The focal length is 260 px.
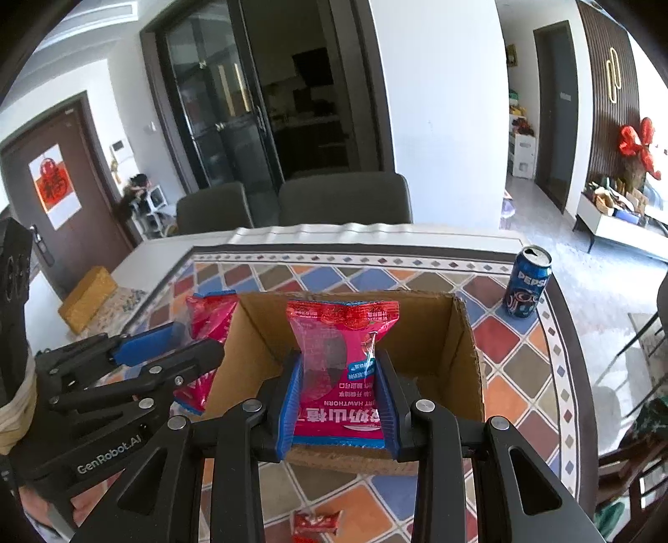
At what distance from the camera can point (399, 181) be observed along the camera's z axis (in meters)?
0.592

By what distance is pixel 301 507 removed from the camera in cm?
21.3

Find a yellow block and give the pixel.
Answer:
(85, 301)

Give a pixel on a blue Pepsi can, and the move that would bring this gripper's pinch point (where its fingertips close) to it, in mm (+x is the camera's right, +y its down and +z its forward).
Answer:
(526, 284), offset (272, -41, 171)

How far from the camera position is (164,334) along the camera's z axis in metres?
0.146

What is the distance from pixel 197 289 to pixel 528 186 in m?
3.432

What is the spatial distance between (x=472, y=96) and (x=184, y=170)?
1923mm

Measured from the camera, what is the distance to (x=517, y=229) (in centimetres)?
172.9

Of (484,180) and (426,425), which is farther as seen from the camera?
(484,180)

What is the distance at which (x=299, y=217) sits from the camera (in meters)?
0.694

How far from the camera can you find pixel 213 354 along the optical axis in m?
0.130

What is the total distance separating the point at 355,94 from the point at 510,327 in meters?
1.391

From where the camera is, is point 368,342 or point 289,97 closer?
point 368,342

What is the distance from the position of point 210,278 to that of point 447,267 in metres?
0.537

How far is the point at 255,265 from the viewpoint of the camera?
0.583 metres

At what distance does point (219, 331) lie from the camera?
149 mm

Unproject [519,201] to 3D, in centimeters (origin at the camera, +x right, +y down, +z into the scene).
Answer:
(188.6, -89.6, 206.3)

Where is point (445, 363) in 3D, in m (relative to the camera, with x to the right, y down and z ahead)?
(0.120, 0.084, 0.259)

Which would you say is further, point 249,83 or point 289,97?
point 289,97
